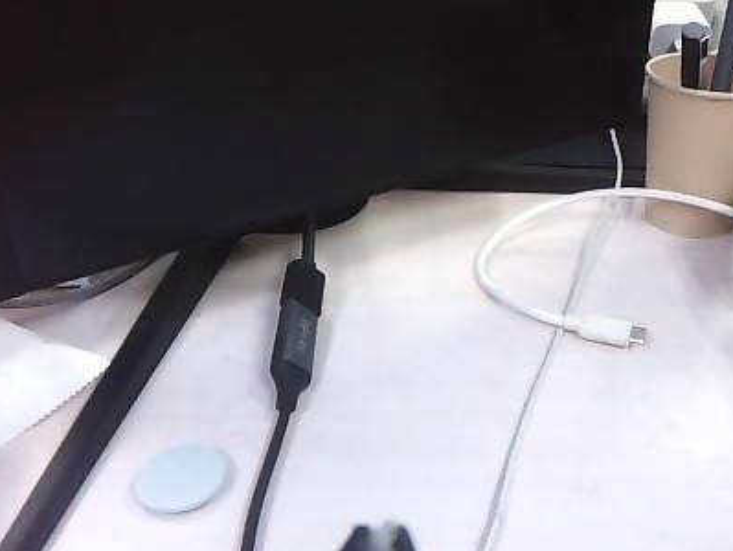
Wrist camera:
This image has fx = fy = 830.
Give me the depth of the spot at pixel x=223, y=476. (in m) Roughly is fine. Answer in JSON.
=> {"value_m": 0.33}
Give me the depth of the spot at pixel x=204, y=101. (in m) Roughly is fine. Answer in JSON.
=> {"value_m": 0.37}
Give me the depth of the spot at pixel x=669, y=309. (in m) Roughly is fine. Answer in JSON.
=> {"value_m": 0.41}
